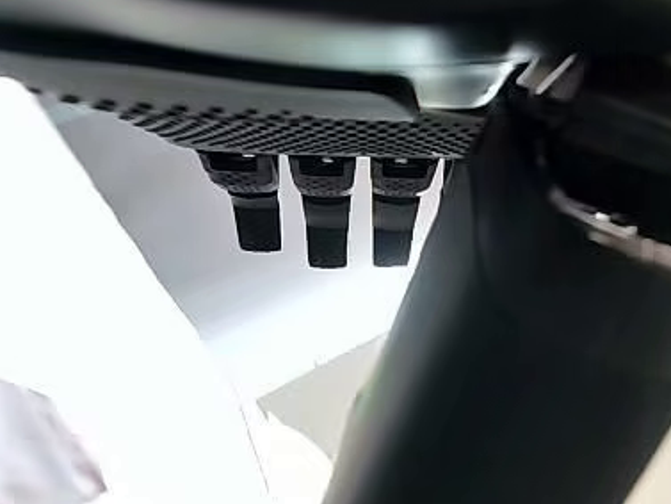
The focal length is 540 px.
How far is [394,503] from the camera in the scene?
3.60 inches

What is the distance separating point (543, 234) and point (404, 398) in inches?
1.42

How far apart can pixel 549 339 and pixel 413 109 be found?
3.7cm

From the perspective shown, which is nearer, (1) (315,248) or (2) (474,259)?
(2) (474,259)

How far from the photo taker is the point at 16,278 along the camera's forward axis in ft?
1.581

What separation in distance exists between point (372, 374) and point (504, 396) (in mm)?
30

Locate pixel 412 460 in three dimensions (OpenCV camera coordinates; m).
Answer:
(0.013, 0.035, 0.088)

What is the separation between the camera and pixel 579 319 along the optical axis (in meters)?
0.071

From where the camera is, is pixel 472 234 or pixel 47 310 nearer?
pixel 472 234

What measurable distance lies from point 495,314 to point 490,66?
3.4 centimetres

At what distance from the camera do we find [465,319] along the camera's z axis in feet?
0.259

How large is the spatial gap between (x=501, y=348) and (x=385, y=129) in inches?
1.60

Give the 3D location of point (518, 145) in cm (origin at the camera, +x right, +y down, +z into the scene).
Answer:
(2.6, -1.5, 7.4)

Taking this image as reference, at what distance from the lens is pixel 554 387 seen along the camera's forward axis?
0.248 ft

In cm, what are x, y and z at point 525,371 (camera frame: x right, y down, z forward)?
(2.8, 1.7, 7.6)

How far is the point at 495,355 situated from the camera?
0.077m

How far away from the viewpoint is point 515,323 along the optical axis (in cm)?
7.5

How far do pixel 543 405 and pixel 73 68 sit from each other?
75mm

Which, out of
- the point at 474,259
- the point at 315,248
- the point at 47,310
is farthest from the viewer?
the point at 47,310

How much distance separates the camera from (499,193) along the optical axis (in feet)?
0.246

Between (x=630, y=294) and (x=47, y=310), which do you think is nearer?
(x=630, y=294)

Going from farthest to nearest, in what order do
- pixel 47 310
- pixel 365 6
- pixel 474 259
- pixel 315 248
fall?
1. pixel 47 310
2. pixel 315 248
3. pixel 474 259
4. pixel 365 6

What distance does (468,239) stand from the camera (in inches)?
3.12
